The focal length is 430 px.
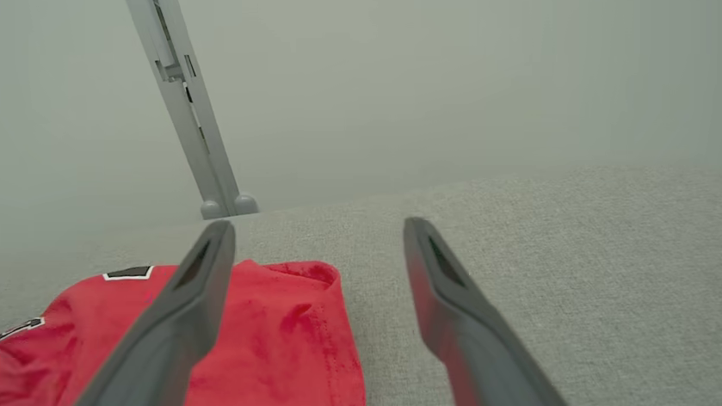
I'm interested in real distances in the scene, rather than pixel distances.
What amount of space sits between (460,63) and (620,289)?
1.626 feet

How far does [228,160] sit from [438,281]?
2.321ft

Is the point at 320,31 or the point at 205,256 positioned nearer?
the point at 205,256

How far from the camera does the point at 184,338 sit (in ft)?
0.246

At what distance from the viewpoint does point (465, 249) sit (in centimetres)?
33.1

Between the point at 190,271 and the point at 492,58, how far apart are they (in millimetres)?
697

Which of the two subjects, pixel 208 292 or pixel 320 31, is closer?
pixel 208 292

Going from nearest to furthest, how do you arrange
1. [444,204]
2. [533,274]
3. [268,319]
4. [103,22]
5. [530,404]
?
[530,404], [268,319], [533,274], [444,204], [103,22]

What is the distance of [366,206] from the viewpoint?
41.9 cm

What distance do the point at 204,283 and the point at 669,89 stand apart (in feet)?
2.865

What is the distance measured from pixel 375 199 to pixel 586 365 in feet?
0.789

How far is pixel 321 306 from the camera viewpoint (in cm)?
23.6

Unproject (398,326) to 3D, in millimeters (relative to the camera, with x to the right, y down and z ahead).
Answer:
(23, 77, 268)

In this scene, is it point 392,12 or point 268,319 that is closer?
point 268,319

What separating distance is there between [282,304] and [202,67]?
545 mm

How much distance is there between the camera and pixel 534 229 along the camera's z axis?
346 mm

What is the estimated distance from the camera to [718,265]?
0.292m

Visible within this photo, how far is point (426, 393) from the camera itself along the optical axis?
0.744 ft

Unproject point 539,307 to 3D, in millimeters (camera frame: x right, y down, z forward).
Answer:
(107, 63, 272)

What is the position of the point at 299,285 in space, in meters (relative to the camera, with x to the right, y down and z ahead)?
(-0.038, 0.051, 0.259)

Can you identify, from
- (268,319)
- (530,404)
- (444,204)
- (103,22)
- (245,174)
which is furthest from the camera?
(245,174)

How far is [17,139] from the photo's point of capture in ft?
2.240

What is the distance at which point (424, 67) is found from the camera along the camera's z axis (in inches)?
27.22
